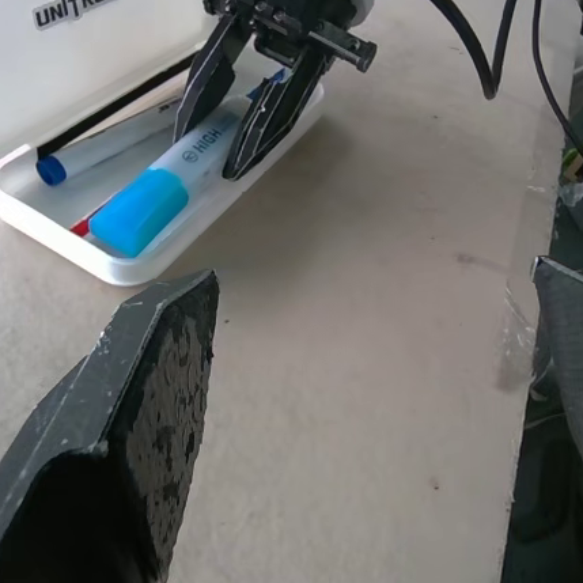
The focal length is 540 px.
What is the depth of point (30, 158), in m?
0.242
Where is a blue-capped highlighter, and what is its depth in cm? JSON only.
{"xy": [136, 215], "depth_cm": 22.8}
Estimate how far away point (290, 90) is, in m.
0.265
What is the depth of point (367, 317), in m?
0.243
